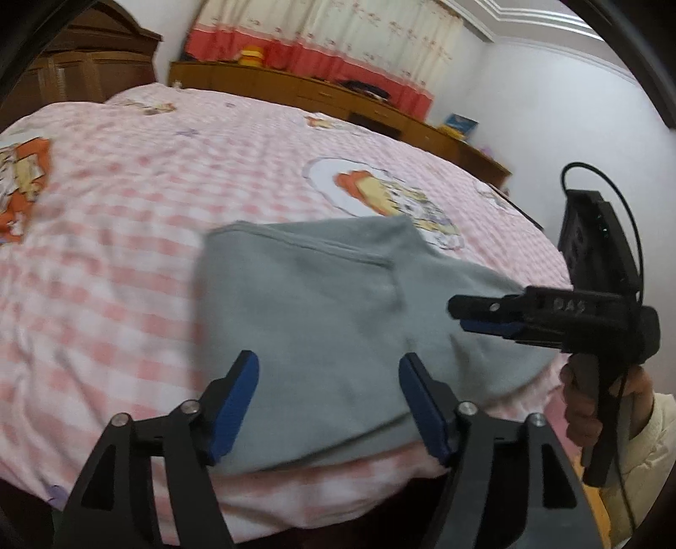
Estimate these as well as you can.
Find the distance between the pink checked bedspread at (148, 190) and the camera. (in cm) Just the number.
22.5

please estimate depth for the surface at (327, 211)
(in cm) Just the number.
32.8

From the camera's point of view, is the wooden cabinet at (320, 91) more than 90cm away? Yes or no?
yes

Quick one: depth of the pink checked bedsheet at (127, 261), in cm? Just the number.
16.7

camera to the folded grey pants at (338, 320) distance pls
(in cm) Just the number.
18.6

